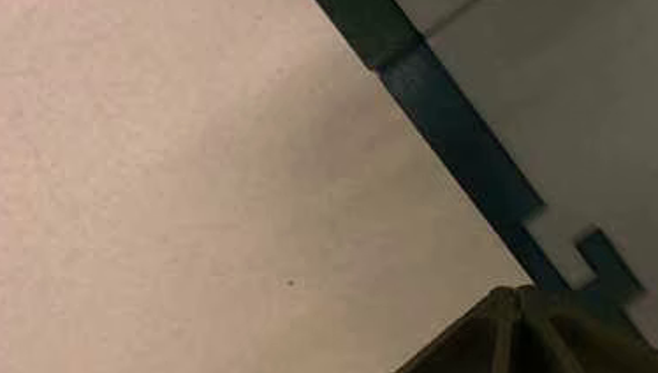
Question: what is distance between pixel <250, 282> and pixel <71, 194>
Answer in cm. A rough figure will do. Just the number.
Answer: 5

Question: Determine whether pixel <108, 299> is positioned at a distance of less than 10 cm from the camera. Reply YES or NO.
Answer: NO

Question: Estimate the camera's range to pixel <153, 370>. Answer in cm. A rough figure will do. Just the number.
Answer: 23

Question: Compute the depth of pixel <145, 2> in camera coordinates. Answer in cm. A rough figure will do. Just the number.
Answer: 20

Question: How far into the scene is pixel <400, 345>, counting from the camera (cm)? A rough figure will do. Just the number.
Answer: 22

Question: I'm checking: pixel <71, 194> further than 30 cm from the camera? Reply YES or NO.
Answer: NO

